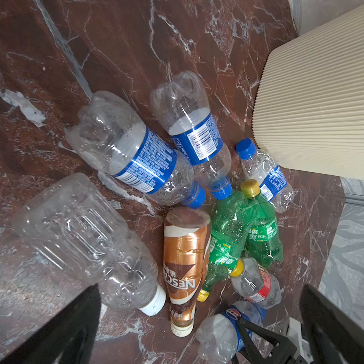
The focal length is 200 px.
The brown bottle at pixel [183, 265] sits 15 centimetres from the gripper's fingertips.
